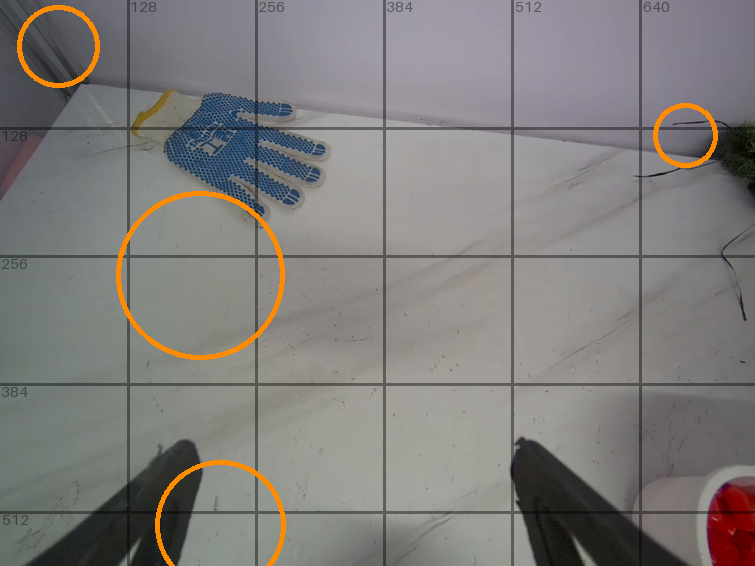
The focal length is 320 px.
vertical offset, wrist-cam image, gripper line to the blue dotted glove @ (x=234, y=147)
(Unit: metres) Move 0.049 m up.
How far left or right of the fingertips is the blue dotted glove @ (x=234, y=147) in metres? 0.145 m to the left or so.
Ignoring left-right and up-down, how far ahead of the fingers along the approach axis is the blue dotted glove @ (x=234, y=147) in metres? Something like 0.327 m.
